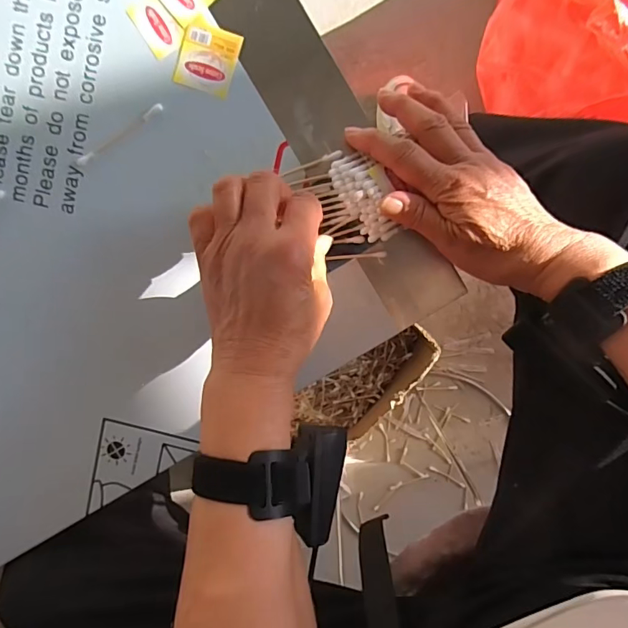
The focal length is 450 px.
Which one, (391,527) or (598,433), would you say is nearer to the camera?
(598,433)

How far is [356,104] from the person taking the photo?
320mm

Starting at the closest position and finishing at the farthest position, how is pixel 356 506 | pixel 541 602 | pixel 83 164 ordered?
pixel 541 602
pixel 83 164
pixel 356 506

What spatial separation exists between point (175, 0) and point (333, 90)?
0.125m

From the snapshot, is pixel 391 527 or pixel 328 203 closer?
pixel 328 203

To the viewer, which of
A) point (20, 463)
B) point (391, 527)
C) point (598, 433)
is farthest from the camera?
point (391, 527)

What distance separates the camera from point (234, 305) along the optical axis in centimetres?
26.7

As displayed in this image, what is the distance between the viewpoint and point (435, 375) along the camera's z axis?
2.608ft

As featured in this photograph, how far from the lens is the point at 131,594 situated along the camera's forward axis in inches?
14.65

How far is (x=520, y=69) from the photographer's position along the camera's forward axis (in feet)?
2.171

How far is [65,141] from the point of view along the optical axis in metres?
0.329

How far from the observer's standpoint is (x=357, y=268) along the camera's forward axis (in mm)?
333

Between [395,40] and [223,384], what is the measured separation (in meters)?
0.712

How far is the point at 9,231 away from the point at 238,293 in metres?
0.202

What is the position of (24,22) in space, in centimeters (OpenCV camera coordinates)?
(-20.4, -20.5, 31.9)

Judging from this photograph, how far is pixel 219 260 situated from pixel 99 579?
11.28 inches

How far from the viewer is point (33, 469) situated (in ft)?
1.259

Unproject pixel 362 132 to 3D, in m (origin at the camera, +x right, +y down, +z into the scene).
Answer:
(0.033, -0.122, 0.304)

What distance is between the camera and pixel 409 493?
0.952m

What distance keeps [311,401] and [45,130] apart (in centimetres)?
51.6

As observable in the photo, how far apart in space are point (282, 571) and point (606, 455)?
0.716 ft

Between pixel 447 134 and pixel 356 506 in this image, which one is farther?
pixel 356 506

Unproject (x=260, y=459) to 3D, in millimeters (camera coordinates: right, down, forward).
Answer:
(-29, 80, 248)
